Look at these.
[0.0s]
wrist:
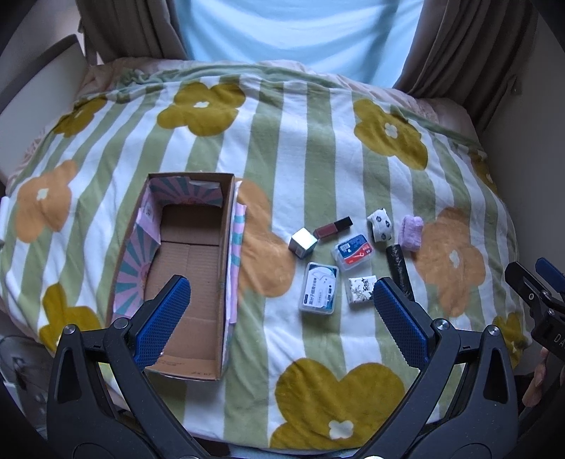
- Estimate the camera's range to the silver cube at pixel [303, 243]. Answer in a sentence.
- The silver cube at pixel [303, 243] sits about 15.4 in away.
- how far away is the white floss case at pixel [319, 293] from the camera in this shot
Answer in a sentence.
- That's 13.7 in.
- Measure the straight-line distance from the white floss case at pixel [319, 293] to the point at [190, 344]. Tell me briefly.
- 9.3 in or so.
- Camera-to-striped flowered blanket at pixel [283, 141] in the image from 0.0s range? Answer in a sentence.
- It's 19.7 in away.
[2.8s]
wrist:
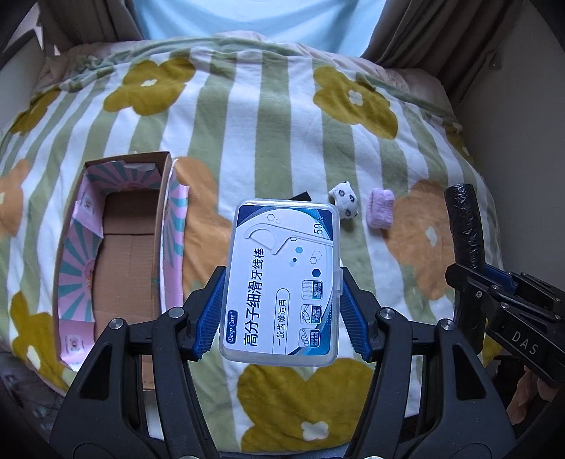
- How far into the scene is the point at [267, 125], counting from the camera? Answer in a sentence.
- That's 16.8 in.
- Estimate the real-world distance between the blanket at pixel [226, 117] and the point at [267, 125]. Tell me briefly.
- About 3.6 in apart.
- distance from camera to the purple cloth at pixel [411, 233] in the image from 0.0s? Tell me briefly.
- Looks like 16.5 in.
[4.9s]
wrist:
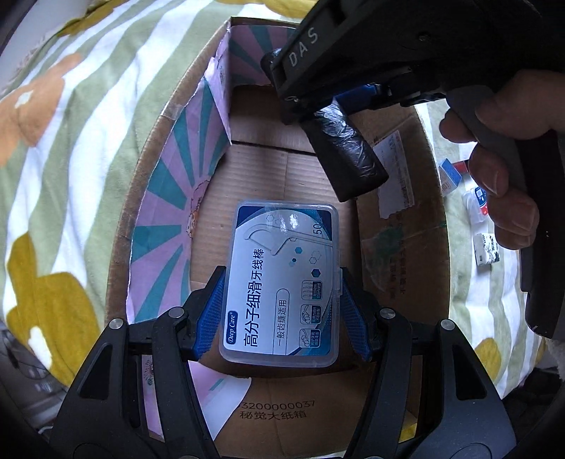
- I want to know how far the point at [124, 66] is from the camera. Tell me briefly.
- Approximately 7.9 in.
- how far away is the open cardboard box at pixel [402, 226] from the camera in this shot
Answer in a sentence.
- I'd estimate 5.4 in.
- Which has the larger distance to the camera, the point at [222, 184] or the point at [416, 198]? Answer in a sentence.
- The point at [222, 184] sits farther back.
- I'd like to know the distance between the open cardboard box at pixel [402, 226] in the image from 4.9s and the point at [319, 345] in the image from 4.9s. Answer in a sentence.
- I get 3.9 in.
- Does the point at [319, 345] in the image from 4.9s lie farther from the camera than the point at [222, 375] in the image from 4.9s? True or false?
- False
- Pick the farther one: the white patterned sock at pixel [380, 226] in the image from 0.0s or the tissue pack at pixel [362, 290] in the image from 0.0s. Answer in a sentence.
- The white patterned sock is the more distant one.
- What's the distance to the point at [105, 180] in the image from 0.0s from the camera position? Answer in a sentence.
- Its depth is about 16.1 in.
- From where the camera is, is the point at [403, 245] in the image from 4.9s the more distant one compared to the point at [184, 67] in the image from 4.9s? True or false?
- False
